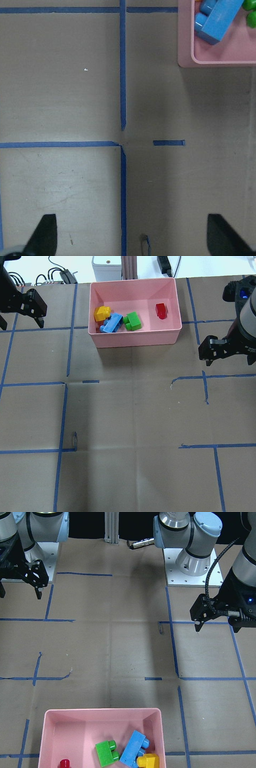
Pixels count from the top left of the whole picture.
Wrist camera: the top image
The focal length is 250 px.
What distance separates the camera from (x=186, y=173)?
479 millimetres

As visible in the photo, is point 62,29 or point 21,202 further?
point 21,202

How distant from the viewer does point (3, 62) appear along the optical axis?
43.4cm

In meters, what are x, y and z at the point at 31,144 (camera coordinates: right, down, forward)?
(-0.181, 0.031, 0.453)

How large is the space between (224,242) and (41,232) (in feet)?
0.30

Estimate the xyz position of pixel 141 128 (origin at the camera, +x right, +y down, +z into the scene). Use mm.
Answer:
(25, 1, 464)

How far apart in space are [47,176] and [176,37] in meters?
0.35

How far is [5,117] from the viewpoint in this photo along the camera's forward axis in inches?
17.49

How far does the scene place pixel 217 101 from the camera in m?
0.47

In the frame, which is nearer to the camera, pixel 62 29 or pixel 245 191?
pixel 62 29

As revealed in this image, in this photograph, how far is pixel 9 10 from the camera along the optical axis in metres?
0.42

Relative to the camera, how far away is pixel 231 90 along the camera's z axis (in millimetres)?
468

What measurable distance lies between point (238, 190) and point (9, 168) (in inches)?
17.27

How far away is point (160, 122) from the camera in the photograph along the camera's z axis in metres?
0.47

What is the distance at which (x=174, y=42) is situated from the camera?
0.45 metres

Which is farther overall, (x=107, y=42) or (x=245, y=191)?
(x=245, y=191)

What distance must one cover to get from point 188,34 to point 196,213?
329mm
